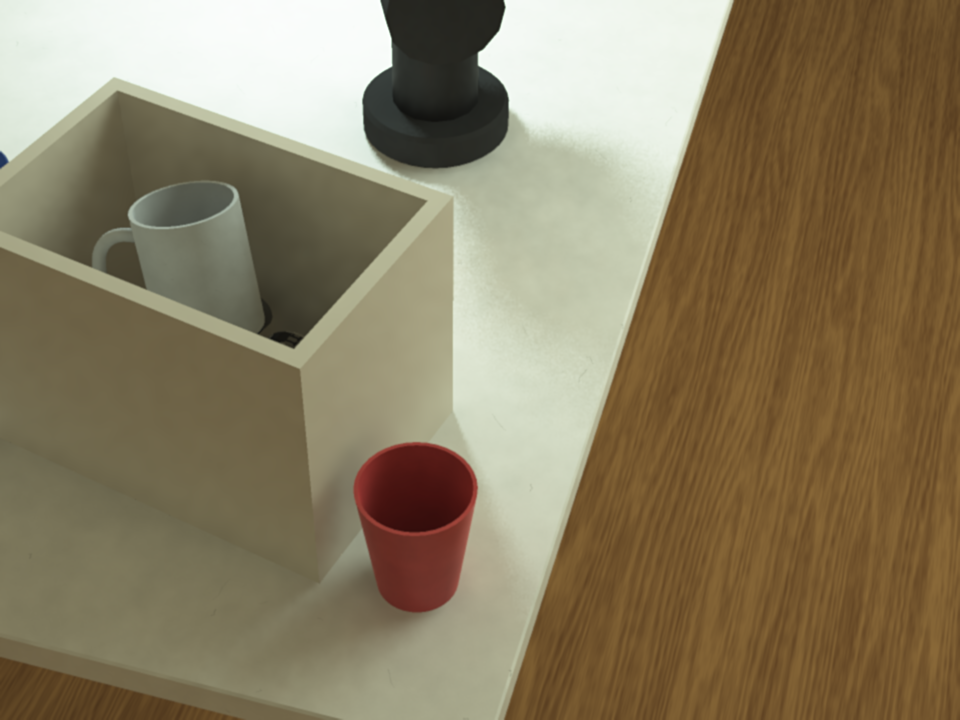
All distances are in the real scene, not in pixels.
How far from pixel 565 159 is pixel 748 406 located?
88.1 centimetres

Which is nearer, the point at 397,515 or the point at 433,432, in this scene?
the point at 397,515

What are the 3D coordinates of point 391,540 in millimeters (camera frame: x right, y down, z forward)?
(-60, 122, 1113)

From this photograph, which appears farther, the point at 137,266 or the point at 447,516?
the point at 137,266

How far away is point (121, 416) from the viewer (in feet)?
3.904

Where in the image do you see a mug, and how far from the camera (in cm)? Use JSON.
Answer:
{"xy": [193, 251], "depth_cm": 116.3}

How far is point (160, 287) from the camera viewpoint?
3.884 feet

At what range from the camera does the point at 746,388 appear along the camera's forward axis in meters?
2.378

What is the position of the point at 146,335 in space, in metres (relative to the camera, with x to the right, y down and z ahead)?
(-0.224, -0.016, 1.109)

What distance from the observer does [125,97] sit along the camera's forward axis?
4.138 feet

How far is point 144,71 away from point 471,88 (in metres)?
0.352

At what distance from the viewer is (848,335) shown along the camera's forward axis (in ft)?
8.072

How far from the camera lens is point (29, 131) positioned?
1.586 meters

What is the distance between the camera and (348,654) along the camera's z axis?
3.796 ft

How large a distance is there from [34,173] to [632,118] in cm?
63.4

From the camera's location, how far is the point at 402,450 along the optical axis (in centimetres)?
116.3

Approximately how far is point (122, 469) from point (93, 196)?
21.6 centimetres
